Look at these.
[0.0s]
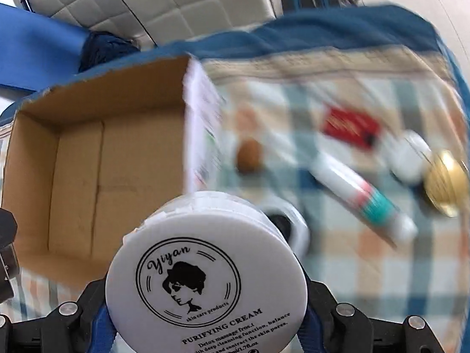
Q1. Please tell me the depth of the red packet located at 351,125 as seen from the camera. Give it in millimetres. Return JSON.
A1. {"estimate_mm": 242}

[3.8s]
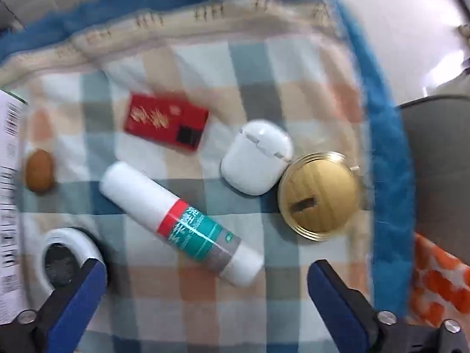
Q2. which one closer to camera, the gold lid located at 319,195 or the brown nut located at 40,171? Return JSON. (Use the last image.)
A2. {"estimate": "gold lid"}

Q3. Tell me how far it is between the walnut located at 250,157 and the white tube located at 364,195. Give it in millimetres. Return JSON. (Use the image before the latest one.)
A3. {"estimate_mm": 132}

